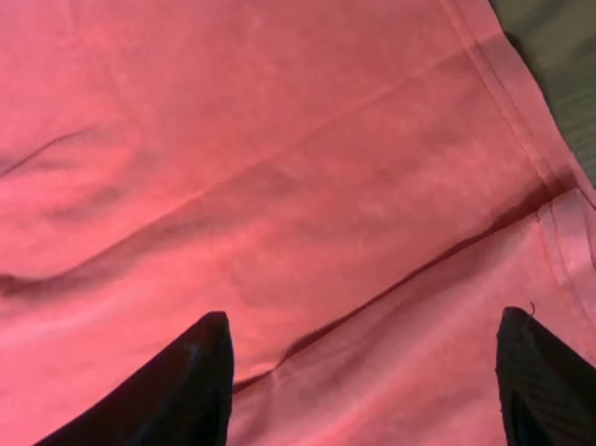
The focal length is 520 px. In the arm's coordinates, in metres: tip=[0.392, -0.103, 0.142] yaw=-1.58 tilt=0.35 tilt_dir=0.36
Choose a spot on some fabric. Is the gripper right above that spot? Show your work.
Fabric: pixel (198, 113)
Spot straight below the gripper: (404, 201)
Offset right in the picture: about -0.100 m
Offset up in the picture: about 0.041 m
Picture right, in the arm's axes = (cos(yaw), sin(yaw)) = (cos(-1.58), sin(-1.58)) = (-0.009, -1.000)
Picture up, in the arm's axes = (-sin(yaw), cos(yaw)) = (1.000, -0.009)
Move = offset right * picture right + offset up * picture up = -0.100 * (-0.009, -1.000) + 0.041 * (1.000, -0.009) = (0.042, 0.100) m
Goal = tip + move = (0.392, -0.103) + (0.042, 0.100) = (0.434, -0.003) m
Length of the move = sqrt(0.042^2 + 0.100^2) = 0.108 m
Lined up (within 0.02 m)? 0.108 >= 0.02, so no
